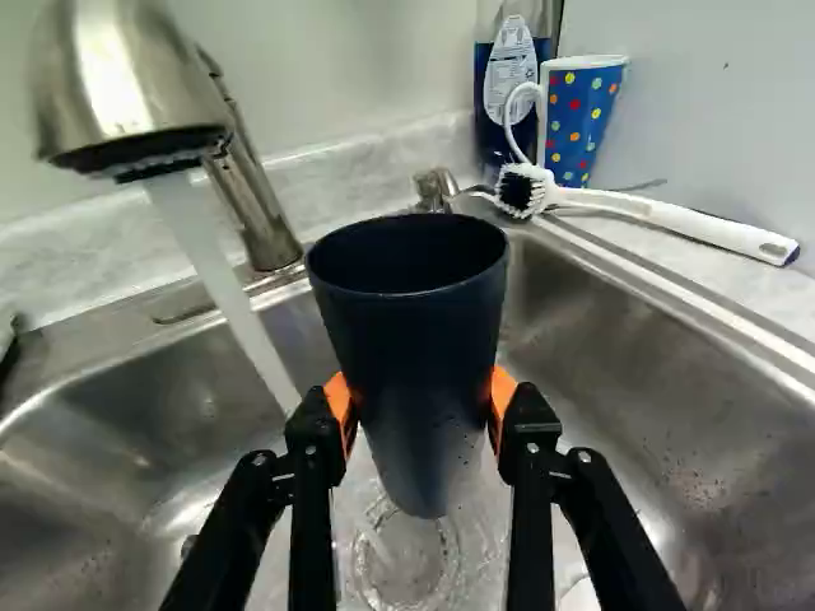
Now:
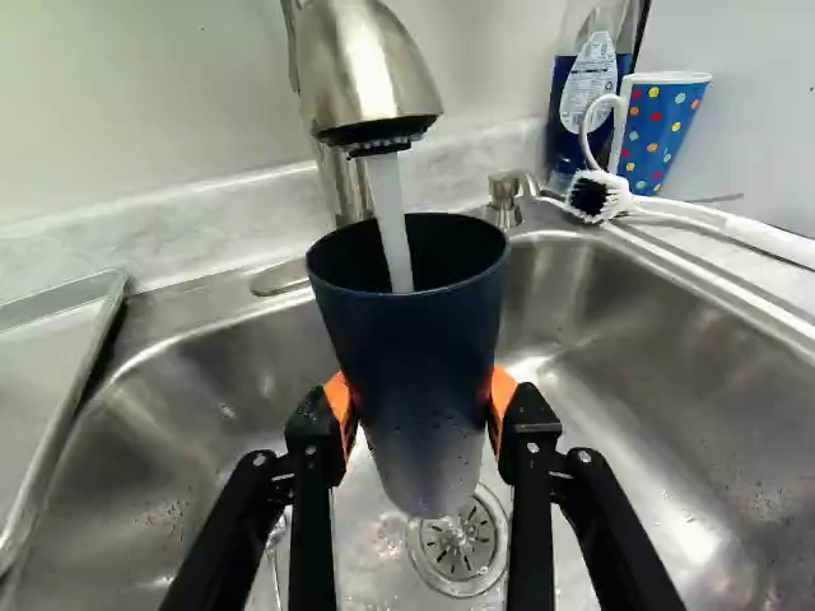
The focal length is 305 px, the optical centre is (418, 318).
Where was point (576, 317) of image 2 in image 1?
[515, 314]
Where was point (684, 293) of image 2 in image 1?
[610, 286]
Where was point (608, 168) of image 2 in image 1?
[536, 160]
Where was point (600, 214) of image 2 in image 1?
[528, 209]
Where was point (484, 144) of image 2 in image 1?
[410, 140]
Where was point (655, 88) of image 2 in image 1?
[570, 74]
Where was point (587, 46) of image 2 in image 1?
[503, 32]
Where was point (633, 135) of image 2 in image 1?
[555, 124]
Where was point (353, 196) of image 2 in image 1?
[250, 208]
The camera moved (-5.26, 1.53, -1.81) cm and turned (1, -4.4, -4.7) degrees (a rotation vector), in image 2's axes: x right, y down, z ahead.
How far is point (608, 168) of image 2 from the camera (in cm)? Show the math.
In image 1: (536, 160)
Lens distortion: small
With the camera's turn undone = (536, 160) rotated by (-1, 4.4, 4.7) degrees = (575, 173)
Shift in x = 575 - 608 = -33 px
Pixels from centre = 575 - 418 = 157 px
Depth = (focal length · move right - pixels from centre · move ahead) / shift = (305 · (-5.26) - 157 · (-1.81)) / (-33) = (-1604.3 - (-284.17)) / (-33) = -1320.13 / (-33) = 40.0 cm
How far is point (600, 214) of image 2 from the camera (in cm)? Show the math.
In image 1: (528, 209)
Lens distortion: small
With the camera's turn undone = (528, 209) rotated by (-1, 4.4, 4.7) degrees = (563, 222)
Shift in x = 563 - 600 = -37 px
Pixels from centre = 563 - 418 = 145 px
Depth = (focal length · move right - pixels from centre · move ahead) / shift = (305 · (-5.26) - 145 · (-1.81)) / (-37) = (-1604.3 - (-262.45)) / (-37) = -1341.85 / (-37) = 36.3 cm
